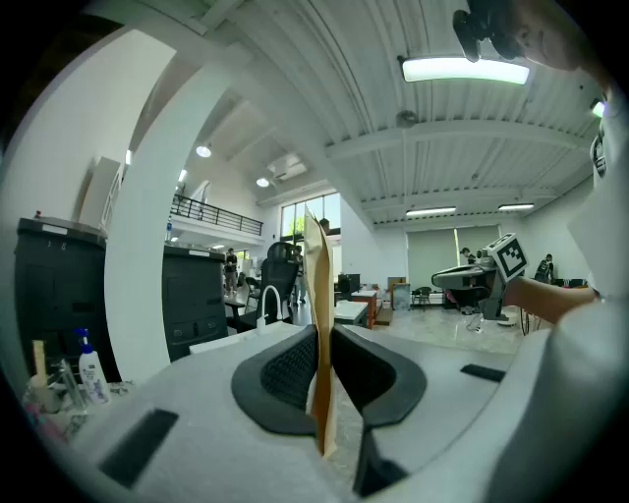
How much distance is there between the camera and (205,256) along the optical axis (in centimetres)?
76.6

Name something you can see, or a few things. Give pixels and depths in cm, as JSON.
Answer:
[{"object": "packet", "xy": [317, 264], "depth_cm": 11.3}]

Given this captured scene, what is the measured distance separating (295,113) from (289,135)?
0.24 metres

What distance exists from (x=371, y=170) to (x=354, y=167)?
32.9 cm

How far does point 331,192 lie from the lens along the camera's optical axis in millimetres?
6430

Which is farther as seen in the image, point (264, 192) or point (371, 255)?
point (264, 192)

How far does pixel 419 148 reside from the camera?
1.66 meters

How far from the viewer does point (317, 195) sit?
670.9cm

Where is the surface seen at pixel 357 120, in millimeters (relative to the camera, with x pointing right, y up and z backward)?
(466, 1561, -1400)

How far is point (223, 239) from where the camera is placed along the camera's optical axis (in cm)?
586.2

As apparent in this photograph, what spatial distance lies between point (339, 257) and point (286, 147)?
4.68 m

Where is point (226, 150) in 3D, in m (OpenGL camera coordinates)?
(-3.632, 4.024, -4.719)

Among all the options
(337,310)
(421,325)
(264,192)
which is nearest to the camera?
(337,310)

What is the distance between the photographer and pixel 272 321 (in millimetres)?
1195

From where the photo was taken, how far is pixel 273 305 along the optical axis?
1.21m

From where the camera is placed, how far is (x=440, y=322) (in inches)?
110.71

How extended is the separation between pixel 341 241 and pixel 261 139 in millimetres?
4826

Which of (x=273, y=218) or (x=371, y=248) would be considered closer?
(x=371, y=248)
